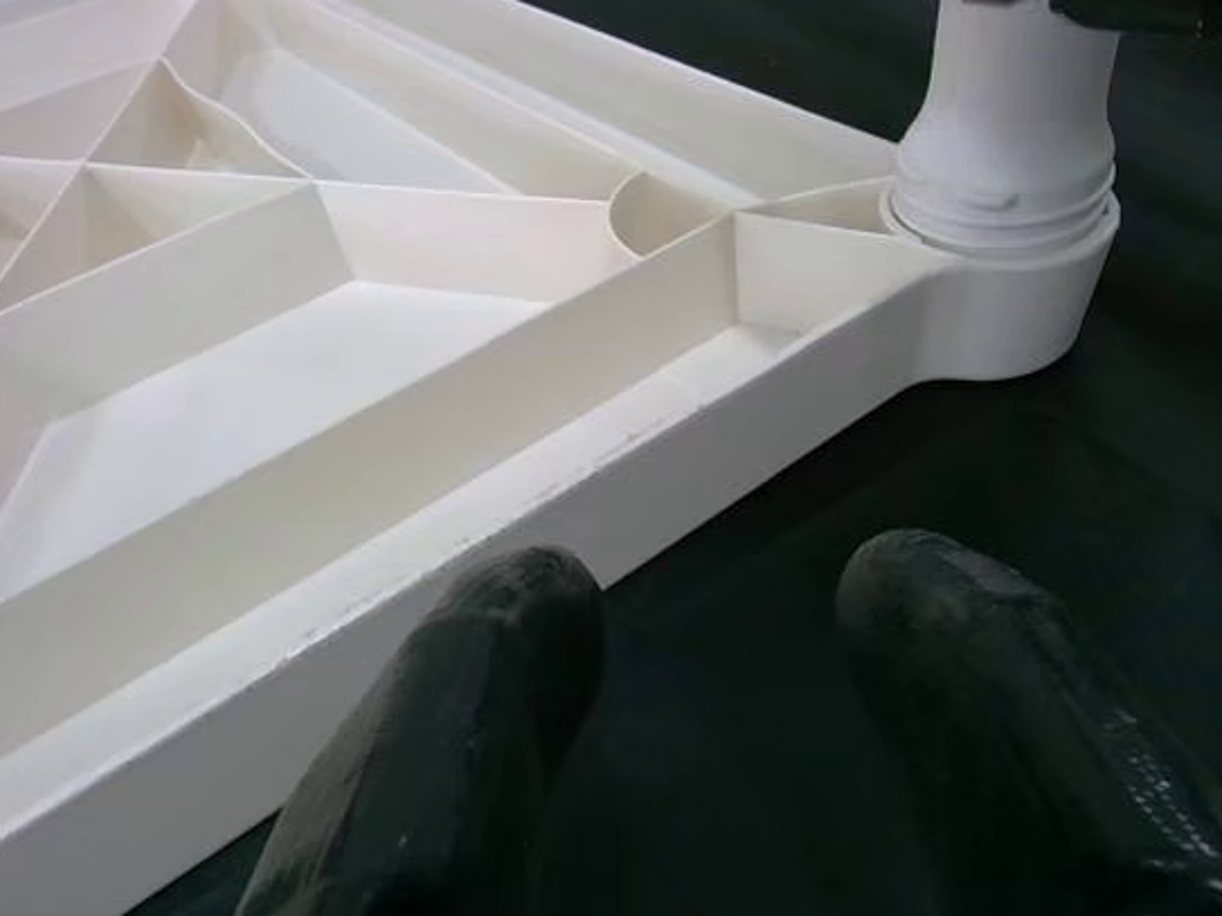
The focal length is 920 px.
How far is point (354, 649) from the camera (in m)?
0.158
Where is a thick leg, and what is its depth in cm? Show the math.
Location: (509, 658)
Endpoints: (307, 777), (535, 879)
Size in pixels = sqrt((535 - 307)^2 + (879 - 777)^2) = 250 px
True size ≈ 1.9 cm
Distance from the camera = focal length * true size / size in pixels = 920 * 1.9 / 250 = 7.0 cm
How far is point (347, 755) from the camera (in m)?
0.064
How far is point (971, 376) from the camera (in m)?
0.224
